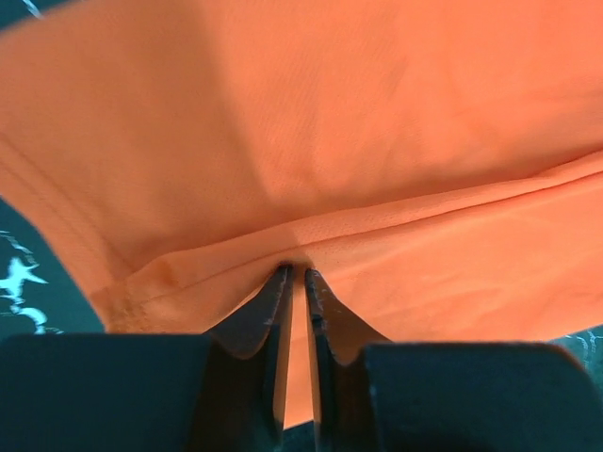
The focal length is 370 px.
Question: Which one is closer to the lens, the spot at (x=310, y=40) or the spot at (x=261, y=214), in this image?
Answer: The spot at (x=310, y=40).

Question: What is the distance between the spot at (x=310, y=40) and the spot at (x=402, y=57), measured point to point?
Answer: Approximately 1.4 in.

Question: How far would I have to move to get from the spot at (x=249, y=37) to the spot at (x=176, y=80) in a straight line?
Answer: Approximately 1.1 in.

